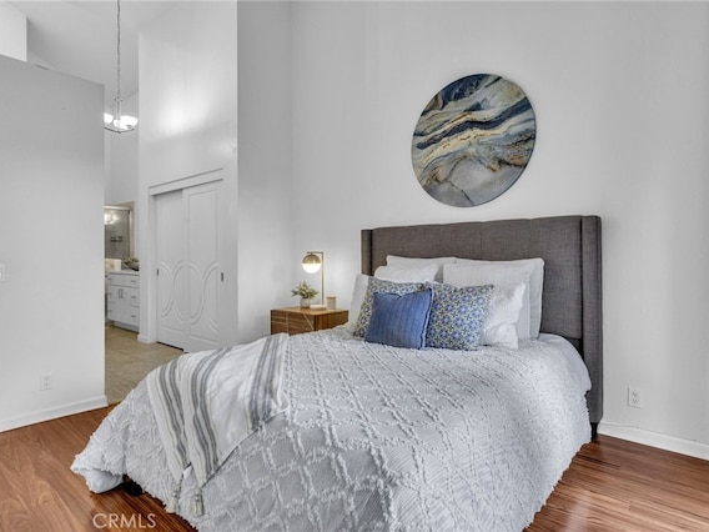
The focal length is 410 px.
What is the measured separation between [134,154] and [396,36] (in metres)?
5.14

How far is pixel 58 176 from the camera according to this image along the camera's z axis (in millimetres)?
2917

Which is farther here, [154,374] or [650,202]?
[650,202]

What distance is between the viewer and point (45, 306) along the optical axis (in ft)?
9.39

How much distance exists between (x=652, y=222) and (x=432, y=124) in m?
1.65

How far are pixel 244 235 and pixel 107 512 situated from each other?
2.61 meters

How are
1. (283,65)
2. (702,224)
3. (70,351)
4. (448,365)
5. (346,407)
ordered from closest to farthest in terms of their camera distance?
1. (346,407)
2. (448,365)
3. (702,224)
4. (70,351)
5. (283,65)

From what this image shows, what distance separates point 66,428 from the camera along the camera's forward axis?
268 centimetres

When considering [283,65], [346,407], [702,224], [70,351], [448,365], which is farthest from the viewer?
[283,65]

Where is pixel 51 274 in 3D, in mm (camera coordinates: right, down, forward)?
(-2142, 57, 2899)

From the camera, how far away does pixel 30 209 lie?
9.13 feet

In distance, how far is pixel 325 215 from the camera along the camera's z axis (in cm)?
410

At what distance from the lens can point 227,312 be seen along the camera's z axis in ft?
13.6

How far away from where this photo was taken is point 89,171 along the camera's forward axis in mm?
3071

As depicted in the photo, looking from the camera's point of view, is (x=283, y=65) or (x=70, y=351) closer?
(x=70, y=351)

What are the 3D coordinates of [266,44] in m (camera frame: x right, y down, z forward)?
(-0.89, -2.23, 4.16)

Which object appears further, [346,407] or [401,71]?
[401,71]

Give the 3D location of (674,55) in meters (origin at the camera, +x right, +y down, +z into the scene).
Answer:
(1.79, -1.17, 2.32)

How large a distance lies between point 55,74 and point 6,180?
84cm

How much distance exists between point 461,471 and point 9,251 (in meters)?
3.06

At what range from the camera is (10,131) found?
2685 mm

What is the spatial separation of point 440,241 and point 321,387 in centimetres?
190

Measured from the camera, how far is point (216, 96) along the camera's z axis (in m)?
4.17
